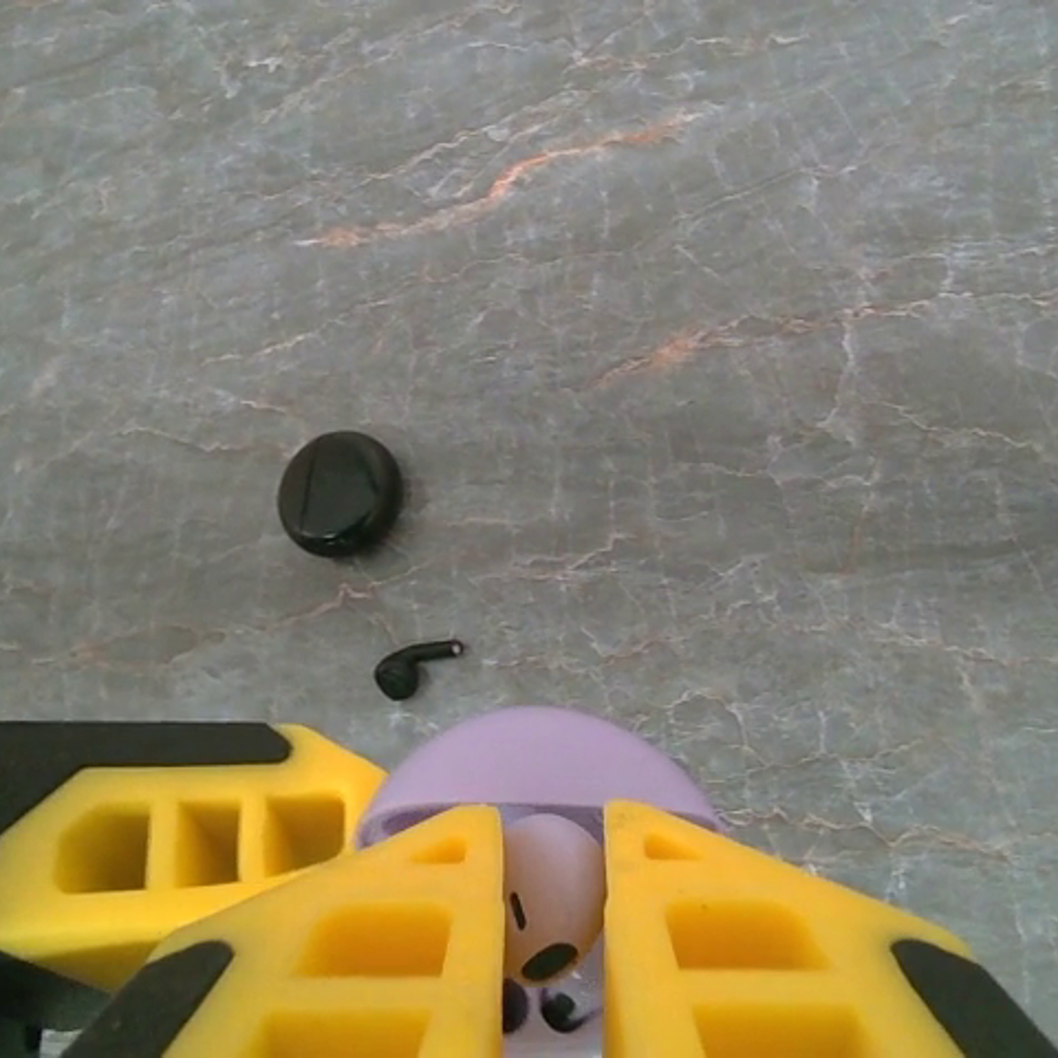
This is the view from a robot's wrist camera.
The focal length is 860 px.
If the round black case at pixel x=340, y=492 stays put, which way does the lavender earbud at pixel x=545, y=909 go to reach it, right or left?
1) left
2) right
1
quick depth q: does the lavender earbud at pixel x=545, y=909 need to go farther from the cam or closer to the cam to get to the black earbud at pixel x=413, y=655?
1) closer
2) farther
2
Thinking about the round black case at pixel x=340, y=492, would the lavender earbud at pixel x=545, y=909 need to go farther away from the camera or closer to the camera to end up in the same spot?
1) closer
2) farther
2
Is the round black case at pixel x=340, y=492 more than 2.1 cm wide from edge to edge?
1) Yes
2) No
1
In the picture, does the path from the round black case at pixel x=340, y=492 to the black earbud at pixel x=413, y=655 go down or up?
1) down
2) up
1
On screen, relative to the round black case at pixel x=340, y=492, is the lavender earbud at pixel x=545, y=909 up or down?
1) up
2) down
2
